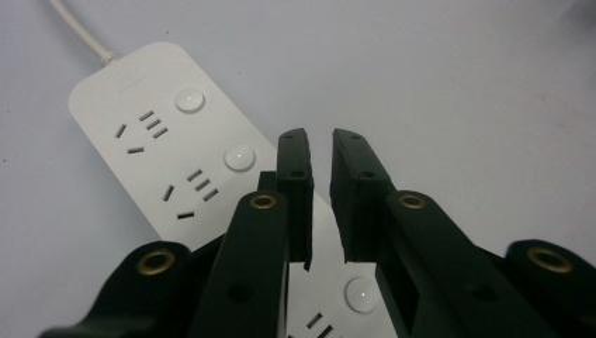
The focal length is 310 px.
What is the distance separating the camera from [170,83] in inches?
6.51

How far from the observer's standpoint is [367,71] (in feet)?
0.719

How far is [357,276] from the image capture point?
136mm

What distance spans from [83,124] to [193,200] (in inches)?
2.77

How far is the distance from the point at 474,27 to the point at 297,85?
0.157 metres

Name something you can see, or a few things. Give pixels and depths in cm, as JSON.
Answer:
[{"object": "strip", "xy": [160, 155], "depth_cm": 14.9}]

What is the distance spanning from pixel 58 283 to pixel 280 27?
0.211m

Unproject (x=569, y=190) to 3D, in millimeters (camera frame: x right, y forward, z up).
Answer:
(174, 194, -14)

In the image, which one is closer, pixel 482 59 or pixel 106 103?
pixel 106 103

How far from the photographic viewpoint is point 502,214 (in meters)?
0.185

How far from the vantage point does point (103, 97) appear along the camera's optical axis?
0.521ft

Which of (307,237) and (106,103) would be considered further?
(106,103)

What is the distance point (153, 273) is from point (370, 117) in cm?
17.4

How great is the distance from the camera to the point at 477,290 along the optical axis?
53 millimetres

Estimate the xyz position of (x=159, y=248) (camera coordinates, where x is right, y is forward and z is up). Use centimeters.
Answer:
(-3.0, 6.5, -1.7)

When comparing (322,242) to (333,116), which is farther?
(333,116)

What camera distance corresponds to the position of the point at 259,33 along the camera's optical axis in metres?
0.226

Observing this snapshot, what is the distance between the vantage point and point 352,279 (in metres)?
0.135
